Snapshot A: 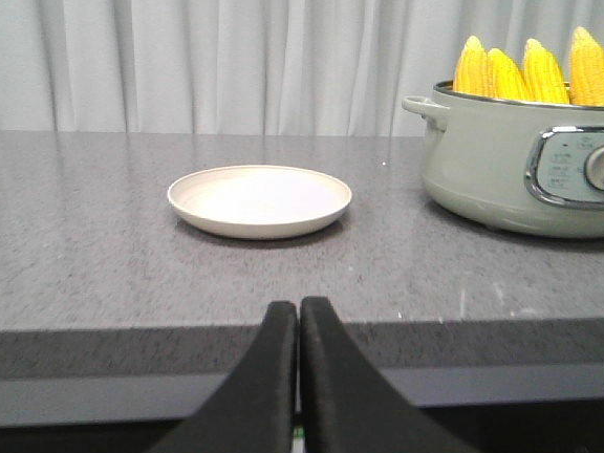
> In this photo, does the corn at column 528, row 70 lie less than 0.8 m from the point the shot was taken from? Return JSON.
{"answer": true}
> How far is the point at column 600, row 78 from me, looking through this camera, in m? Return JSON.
{"answer_m": 0.581}
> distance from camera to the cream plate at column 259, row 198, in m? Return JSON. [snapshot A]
{"answer_m": 0.594}
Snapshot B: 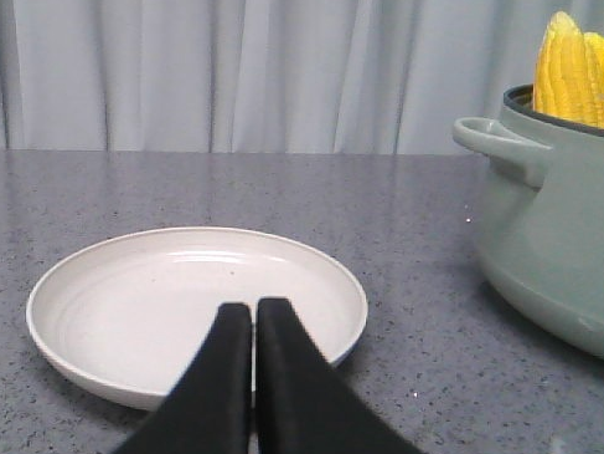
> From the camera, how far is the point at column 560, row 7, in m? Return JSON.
{"answer_m": 0.769}
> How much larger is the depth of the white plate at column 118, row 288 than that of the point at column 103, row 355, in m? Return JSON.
{"answer_m": 0.063}
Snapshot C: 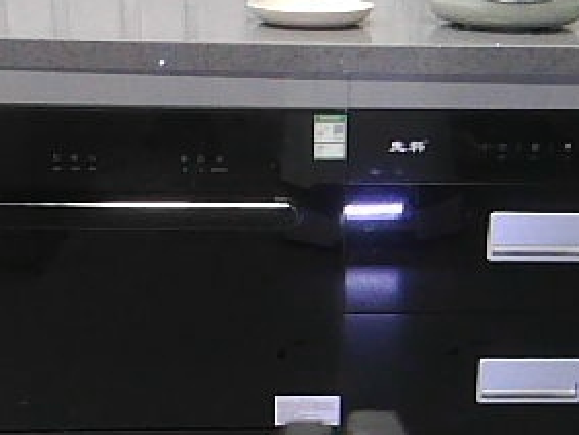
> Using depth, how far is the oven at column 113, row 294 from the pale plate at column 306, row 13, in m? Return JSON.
{"answer_m": 0.487}
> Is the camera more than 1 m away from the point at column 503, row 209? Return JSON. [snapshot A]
{"answer": false}
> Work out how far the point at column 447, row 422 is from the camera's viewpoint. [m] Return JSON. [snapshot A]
{"answer_m": 0.433}
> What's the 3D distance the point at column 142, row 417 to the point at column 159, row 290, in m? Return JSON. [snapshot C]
{"answer_m": 0.207}
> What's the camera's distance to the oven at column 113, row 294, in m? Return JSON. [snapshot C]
{"answer_m": 1.465}
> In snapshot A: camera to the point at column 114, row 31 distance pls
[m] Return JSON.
{"answer_m": 0.871}
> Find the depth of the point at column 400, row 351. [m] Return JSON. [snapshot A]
{"answer_m": 0.390}
